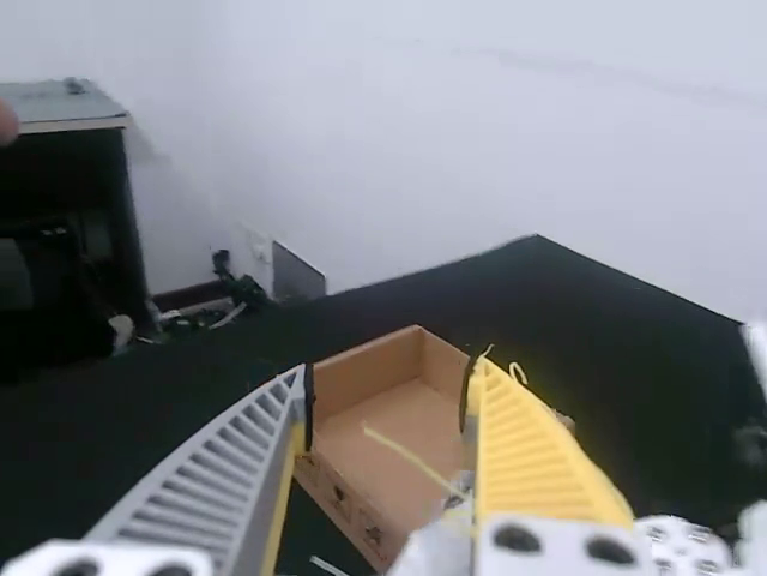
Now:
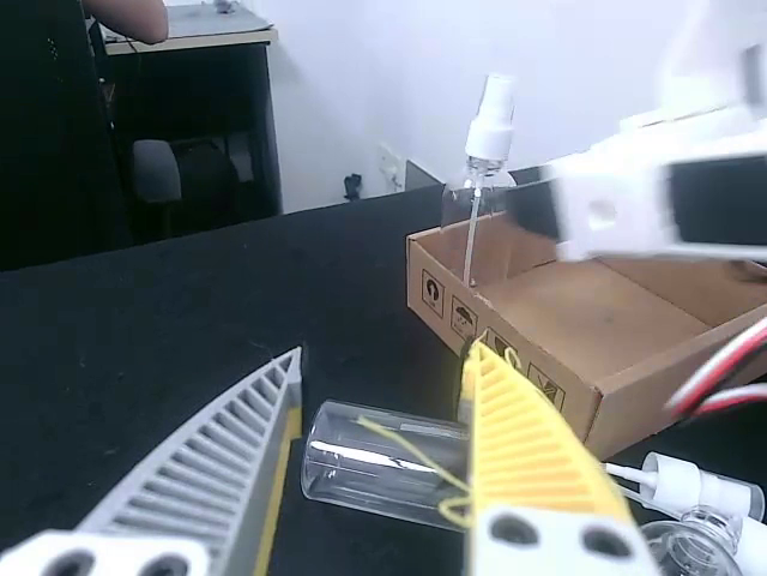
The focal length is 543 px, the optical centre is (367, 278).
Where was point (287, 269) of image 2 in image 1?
[149, 411]
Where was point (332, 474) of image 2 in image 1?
out of view
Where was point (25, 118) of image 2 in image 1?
out of view
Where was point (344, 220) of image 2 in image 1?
[206, 347]
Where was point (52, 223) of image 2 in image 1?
out of view
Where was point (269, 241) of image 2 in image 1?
[130, 379]
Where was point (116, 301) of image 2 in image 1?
out of view
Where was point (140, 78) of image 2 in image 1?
out of view
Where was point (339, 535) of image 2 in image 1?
out of view
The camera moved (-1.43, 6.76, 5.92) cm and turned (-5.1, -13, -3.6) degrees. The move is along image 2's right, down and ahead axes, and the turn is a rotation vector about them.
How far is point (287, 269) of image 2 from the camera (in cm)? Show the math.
In image 1: (149, 411)
Lens distortion: small
Corrected for the turn = (149, 411) rotated by (5.1, 13, 3.6) degrees = (279, 345)
Shift in y = 345 - 269 = 76 px
Pixels from centre = 345 - 278 = 67 px
Depth = (focal length * move down - pixels from centre * move ahead) / shift = (543 * 6.76 - 67 * 5.92) / 76 = (3670.68 - 396.64) / 76 = 3274.04 / 76 = 43.1 cm
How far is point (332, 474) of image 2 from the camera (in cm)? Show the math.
In image 1: out of view, so can't triangulate
Depth by eye: about 23.5 cm
